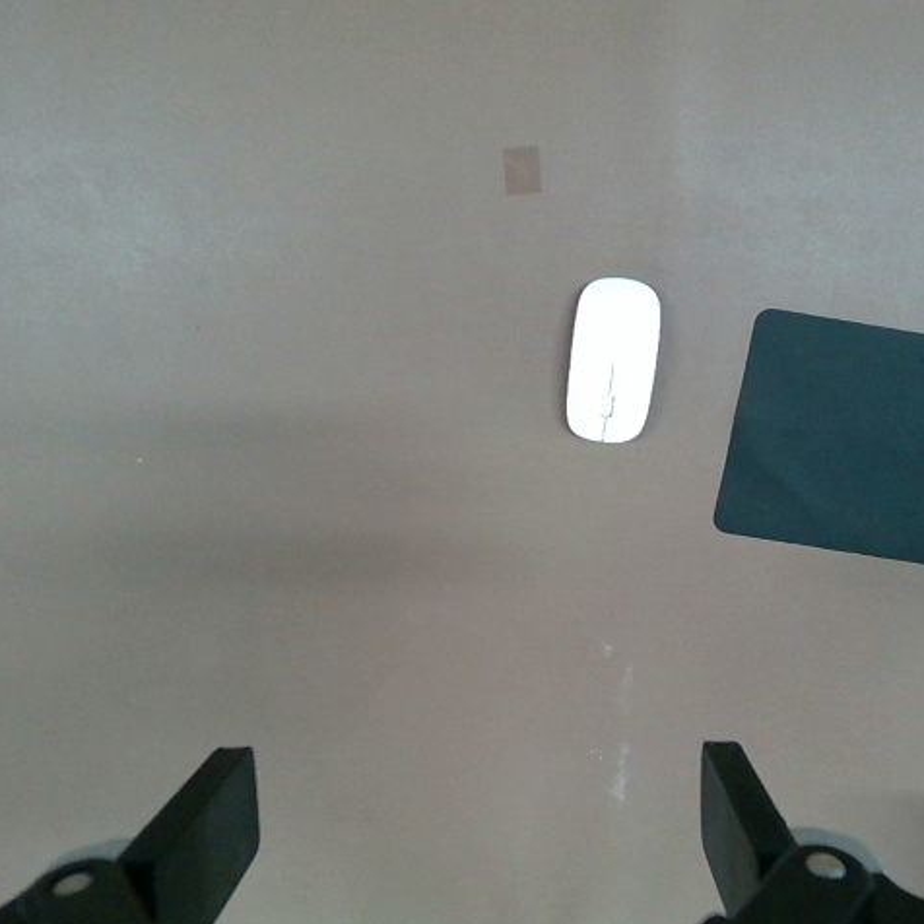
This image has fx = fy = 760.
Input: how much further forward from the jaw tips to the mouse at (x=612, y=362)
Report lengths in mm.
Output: Approx. 364 millimetres.
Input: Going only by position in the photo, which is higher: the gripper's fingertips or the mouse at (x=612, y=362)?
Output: The mouse at (x=612, y=362) is higher in the photo.
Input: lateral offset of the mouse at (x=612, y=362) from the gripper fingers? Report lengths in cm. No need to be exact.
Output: About 7 centimetres right.
